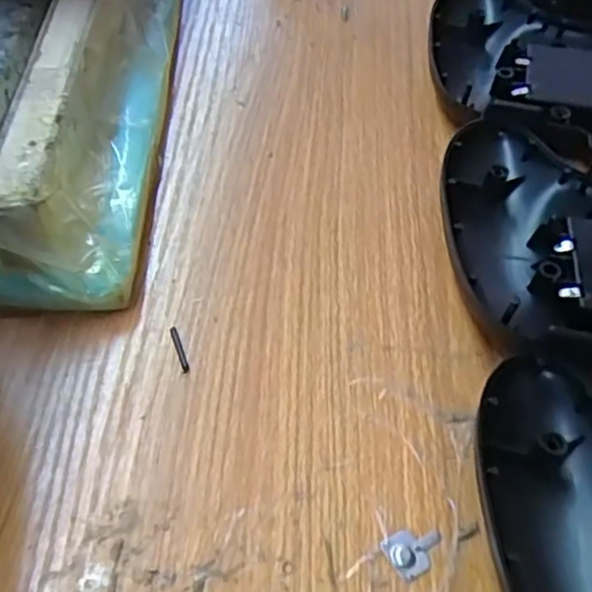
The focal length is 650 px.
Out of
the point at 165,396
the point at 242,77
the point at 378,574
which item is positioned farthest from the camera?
the point at 242,77

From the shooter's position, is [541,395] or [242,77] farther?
[242,77]

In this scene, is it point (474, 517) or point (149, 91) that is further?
point (149, 91)

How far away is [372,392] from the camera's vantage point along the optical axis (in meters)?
0.188

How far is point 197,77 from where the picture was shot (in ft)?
0.872

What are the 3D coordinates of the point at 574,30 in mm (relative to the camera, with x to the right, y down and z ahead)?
(107, -104, 269)

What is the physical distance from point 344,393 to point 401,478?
0.089 ft

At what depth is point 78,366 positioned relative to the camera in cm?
18.6

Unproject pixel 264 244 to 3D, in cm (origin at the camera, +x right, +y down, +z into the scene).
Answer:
(-1.1, -1.7, 21.7)

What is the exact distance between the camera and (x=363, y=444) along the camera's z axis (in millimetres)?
179

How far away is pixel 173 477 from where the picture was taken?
16.9 cm

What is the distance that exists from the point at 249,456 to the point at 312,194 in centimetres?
9.8

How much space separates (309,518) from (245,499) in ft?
0.054

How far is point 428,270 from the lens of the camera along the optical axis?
8.46 inches

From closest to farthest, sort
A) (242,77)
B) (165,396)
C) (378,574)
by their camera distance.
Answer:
(378,574)
(165,396)
(242,77)

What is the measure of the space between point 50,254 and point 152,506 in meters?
0.075

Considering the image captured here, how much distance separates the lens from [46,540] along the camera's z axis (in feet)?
0.516

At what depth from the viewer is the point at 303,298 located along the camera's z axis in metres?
0.206

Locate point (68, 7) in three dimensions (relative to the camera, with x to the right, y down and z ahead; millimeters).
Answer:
(-83, -106, 222)

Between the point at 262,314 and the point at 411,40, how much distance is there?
0.156 meters

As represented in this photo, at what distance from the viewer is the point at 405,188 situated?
235mm

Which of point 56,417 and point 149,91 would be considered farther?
point 149,91

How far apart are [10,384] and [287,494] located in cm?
8.5
